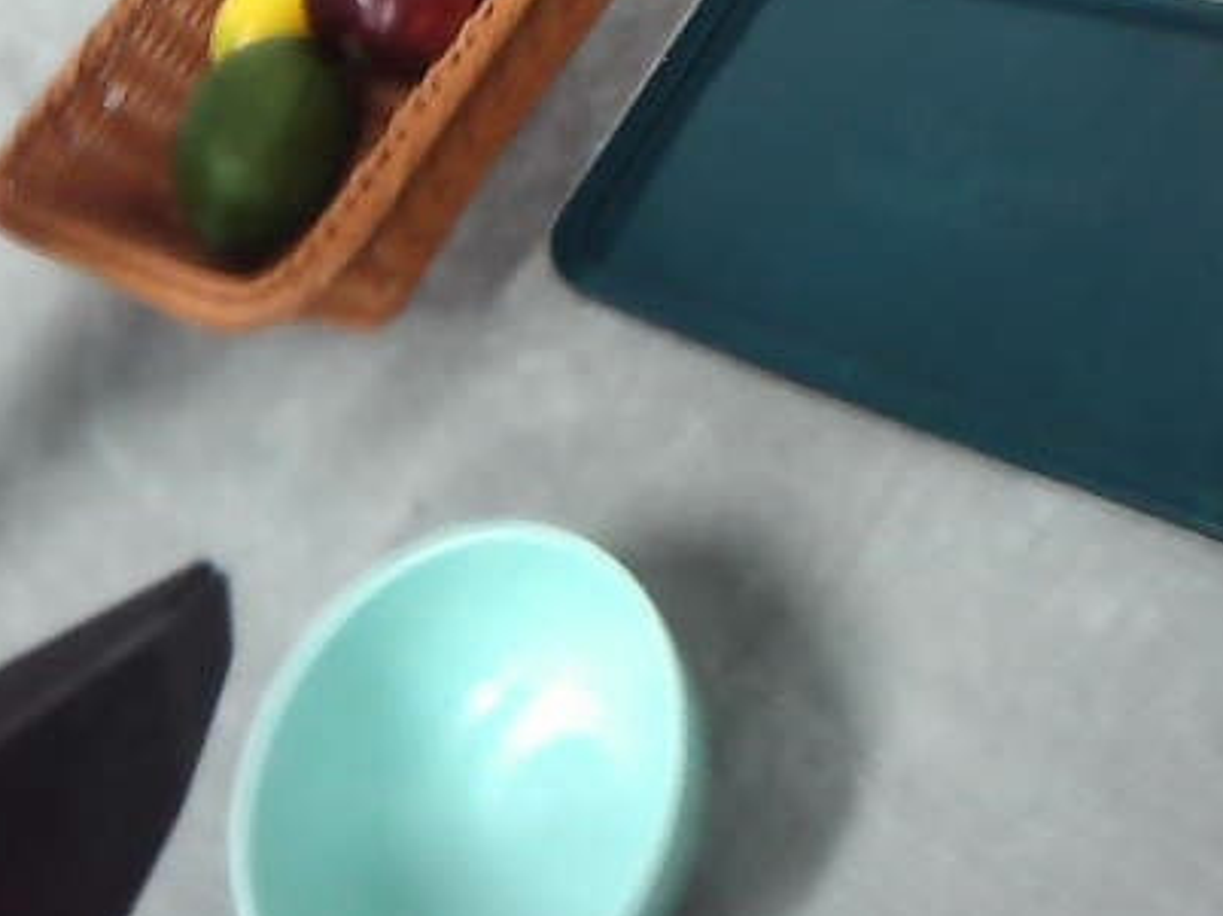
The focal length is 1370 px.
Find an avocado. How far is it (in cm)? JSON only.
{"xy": [263, 144], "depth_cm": 48.8}
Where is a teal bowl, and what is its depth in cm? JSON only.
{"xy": [470, 762], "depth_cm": 38.0}
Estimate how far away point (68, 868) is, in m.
0.098
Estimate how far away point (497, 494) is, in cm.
43.2
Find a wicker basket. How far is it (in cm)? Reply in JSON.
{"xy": [132, 123], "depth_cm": 55.2}
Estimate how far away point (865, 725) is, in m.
0.350
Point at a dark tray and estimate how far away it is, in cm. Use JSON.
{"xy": [1051, 214], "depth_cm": 40.5}
